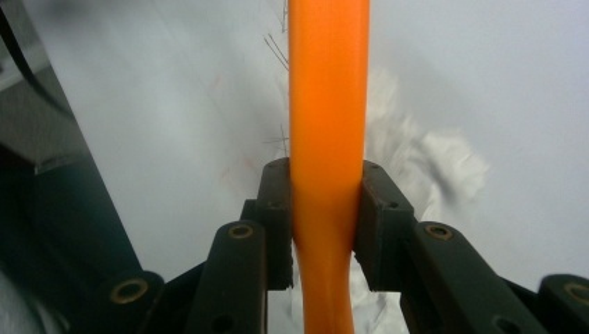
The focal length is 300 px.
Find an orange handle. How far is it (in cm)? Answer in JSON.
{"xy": [328, 22], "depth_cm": 7.8}
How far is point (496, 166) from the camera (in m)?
0.225
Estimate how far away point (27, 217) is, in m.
0.305
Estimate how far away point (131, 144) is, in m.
0.246
